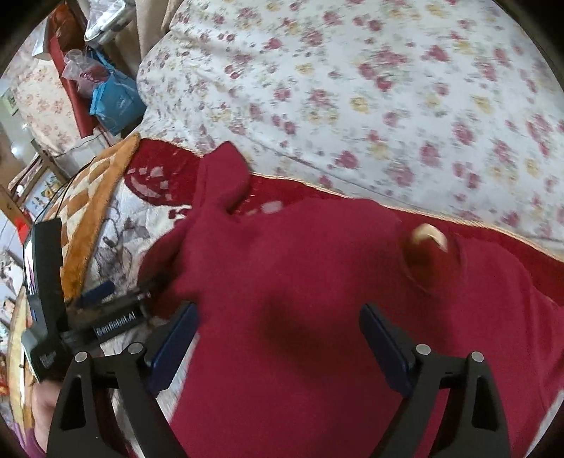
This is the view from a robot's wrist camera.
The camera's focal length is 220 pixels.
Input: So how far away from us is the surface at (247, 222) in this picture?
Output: Along the camera's viewing axis, the surface at (247, 222) is 9.9 inches out.
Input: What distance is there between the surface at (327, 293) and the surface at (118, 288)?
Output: A straight line from the surface at (327, 293) to the surface at (118, 288) would be 12.6 inches long.
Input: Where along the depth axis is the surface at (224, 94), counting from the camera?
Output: Measured from the camera, the surface at (224, 94) is 12.4 inches away.
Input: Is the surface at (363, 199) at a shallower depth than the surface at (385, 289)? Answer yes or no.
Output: No
